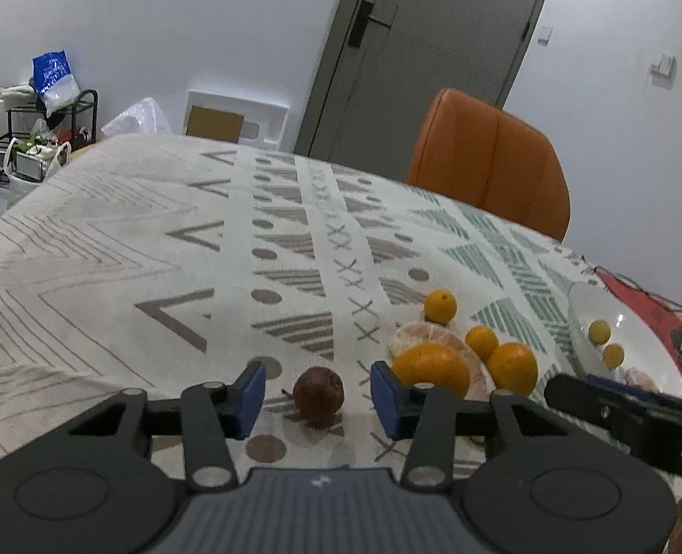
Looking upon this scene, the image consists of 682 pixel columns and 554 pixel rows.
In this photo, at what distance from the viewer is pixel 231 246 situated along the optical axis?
250mm

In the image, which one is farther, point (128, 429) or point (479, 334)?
point (479, 334)

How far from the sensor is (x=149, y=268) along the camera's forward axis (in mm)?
207

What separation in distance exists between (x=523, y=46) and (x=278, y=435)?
1.904 m

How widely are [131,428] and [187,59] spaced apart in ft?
5.513

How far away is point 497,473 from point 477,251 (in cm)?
34.9

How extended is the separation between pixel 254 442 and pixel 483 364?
149 millimetres

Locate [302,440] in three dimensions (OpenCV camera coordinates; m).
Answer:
(-0.017, 0.077, 0.159)

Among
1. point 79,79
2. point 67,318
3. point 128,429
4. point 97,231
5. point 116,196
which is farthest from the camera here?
point 79,79

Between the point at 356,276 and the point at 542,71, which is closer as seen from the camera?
the point at 356,276

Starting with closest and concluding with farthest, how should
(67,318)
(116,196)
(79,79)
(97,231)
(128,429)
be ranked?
(128,429)
(67,318)
(97,231)
(116,196)
(79,79)

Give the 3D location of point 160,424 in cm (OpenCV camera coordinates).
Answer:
(-4.8, 4.0, 8.3)

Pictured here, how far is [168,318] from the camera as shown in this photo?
7.15 inches

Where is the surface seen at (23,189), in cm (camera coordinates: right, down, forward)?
(-128.4, -37.0, 104.0)

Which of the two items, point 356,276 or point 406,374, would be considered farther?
point 356,276

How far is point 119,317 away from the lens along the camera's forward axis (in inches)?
6.68

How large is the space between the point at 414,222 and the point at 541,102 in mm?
1378

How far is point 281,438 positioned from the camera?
156 mm

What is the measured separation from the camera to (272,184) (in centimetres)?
35.9

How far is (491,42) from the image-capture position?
134.8cm

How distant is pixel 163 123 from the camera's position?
1.320 meters

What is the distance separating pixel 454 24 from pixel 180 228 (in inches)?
64.69

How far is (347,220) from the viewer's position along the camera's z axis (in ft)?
1.087
